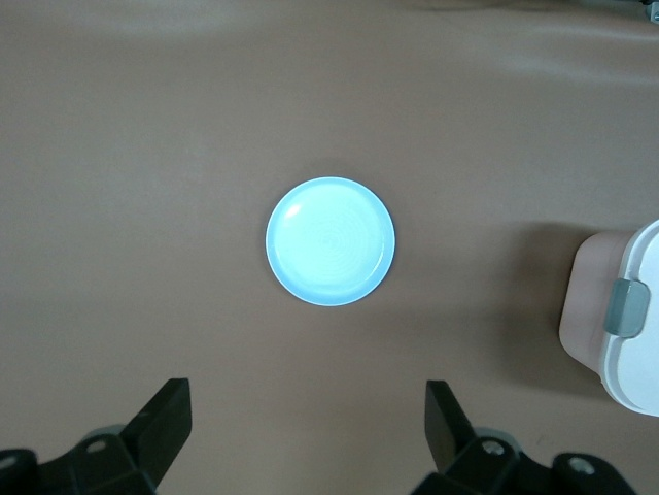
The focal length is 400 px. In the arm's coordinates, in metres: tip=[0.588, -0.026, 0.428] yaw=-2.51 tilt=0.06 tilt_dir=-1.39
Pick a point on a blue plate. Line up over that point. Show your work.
Blue plate: pixel (331, 239)
Going straight down, the gripper lands at: (319, 283)
Error right in the image: about 0.019 m
Error up in the image: about 0.064 m
Image right, in the arm's axes = (cos(yaw), sin(yaw)) = (cos(-2.51), sin(-2.51)) = (-0.807, -0.590)
Image up, in the arm's axes = (-sin(yaw), cos(yaw)) = (0.590, -0.807)
Move = error right * image right + error up * image up = 0.019 * (-0.807, -0.590) + 0.064 * (0.590, -0.807) = (0.022, -0.063) m
New position = tip + move = (0.588, -0.026) + (0.022, -0.063) = (0.610, -0.089) m
Distance to move = sqrt(0.022^2 + (-0.063)^2) = 0.067 m
Already lined up (within 0.02 m)? 0.067 >= 0.02, so no
